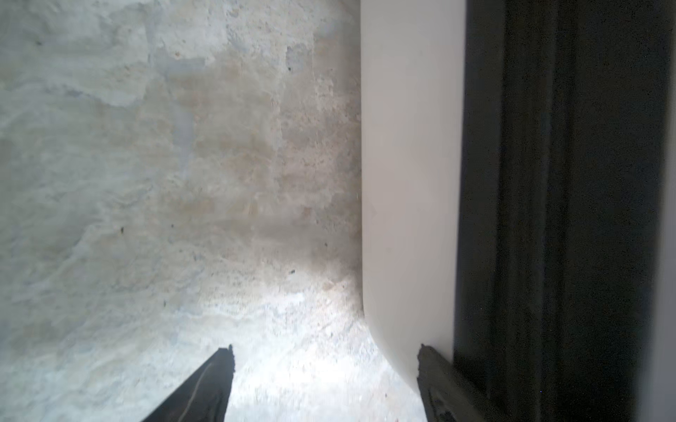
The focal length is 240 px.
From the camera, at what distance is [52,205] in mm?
105

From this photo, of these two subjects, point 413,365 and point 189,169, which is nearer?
point 413,365

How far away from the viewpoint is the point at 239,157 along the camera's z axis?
138mm

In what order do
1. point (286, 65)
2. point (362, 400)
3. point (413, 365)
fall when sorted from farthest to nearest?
1. point (362, 400)
2. point (286, 65)
3. point (413, 365)

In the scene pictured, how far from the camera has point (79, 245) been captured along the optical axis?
10.8 centimetres

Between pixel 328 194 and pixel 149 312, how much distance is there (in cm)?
11.6

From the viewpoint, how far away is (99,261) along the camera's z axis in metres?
0.11

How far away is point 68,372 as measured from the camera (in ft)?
0.35

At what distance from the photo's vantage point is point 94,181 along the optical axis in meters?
0.11

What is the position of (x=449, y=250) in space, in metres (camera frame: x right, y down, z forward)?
(0.043, 0.009, 0.083)

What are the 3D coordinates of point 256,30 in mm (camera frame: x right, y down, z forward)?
(-43, -108, 141)

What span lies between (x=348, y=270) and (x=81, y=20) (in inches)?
7.26

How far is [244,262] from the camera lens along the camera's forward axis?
138mm

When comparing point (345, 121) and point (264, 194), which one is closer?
point (264, 194)

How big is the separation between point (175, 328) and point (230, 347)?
3.0 centimetres

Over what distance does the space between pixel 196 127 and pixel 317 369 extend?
0.513 ft

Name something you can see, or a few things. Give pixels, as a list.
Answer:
- white shell [409, 183]
- black zipper band [548, 183]

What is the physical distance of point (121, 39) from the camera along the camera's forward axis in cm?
11.5
